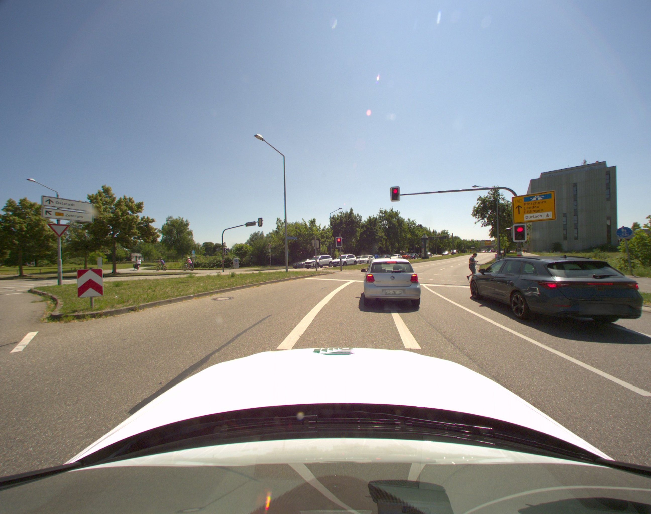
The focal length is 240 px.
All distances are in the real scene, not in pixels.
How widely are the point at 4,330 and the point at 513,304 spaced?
1169 centimetres

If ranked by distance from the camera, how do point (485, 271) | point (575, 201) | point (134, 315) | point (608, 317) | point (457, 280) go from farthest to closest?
point (575, 201) → point (457, 280) → point (485, 271) → point (134, 315) → point (608, 317)

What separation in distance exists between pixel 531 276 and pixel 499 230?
30.3m

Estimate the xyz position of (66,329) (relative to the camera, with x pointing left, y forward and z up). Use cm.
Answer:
(594, 550, -165)

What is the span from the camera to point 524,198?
517 inches

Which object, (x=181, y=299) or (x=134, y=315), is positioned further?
(x=181, y=299)

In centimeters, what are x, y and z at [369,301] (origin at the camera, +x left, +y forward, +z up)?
(-120, 737, -136)

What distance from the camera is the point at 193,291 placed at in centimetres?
993

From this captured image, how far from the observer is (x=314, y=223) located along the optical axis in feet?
135

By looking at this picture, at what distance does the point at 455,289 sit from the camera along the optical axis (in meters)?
10.6

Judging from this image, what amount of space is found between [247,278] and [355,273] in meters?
8.76

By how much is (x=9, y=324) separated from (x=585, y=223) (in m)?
105

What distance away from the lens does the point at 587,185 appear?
230 ft

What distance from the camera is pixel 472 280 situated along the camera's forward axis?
847 cm

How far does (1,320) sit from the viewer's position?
6562 mm

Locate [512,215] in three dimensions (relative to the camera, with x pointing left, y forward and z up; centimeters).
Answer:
(-1007, 1347, 219)

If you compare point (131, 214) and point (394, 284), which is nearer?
point (394, 284)

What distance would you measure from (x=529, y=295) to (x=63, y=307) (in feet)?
41.2

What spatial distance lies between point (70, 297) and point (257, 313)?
26.6ft

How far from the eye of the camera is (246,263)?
39571 mm

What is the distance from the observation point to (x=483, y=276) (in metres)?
7.63

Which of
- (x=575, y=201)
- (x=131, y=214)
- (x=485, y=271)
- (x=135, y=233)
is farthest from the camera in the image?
(x=575, y=201)

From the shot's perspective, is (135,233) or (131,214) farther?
(131,214)
